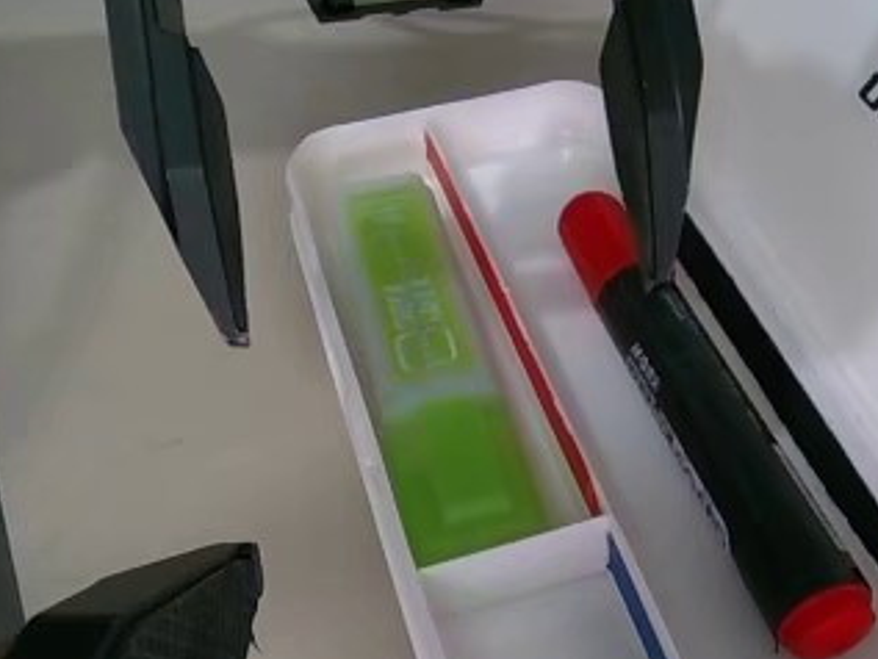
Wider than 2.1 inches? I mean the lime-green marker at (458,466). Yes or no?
No.
